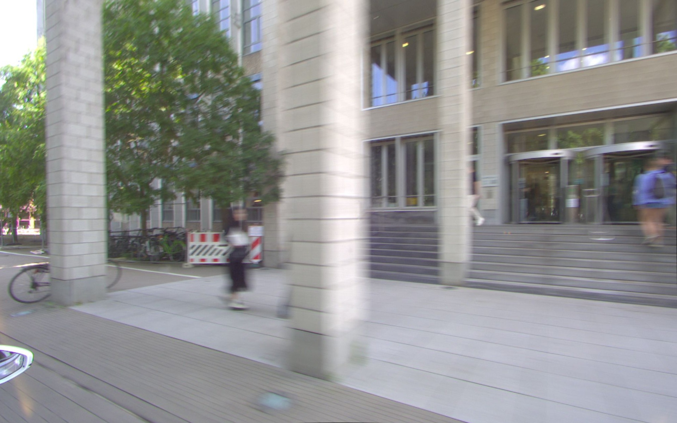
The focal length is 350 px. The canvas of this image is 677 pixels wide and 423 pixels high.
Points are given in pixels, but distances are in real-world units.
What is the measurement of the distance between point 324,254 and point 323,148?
2.98 feet

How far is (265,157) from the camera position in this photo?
10418mm

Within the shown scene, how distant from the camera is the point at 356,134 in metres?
3.46

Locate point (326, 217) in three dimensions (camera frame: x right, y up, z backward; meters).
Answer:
(-0.11, 0.00, -3.08)

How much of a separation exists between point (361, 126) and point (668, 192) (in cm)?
720

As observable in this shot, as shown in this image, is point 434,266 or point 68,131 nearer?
point 68,131

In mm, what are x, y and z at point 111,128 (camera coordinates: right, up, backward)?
(-6235, 2352, -9505)

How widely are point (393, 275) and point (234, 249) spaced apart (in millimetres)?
4387

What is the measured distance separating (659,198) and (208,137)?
35.5 feet

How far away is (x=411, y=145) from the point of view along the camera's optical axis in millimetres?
17105

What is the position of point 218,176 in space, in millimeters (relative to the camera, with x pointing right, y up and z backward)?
(-3586, 1172, -10263)

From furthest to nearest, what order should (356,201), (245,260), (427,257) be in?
1. (427,257)
2. (245,260)
3. (356,201)

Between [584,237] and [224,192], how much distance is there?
355 inches

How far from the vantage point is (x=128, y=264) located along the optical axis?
37.9ft

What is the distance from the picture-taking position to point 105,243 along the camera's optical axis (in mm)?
6439

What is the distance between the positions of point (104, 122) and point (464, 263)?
7.70 meters

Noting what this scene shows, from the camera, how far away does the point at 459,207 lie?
7.70 m

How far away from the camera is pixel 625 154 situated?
11310mm

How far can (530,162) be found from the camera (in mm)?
12485

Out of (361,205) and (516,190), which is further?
(516,190)

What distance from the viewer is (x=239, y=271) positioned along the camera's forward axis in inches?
217

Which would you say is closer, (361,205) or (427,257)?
(361,205)

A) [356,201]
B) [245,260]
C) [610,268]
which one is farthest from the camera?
[610,268]
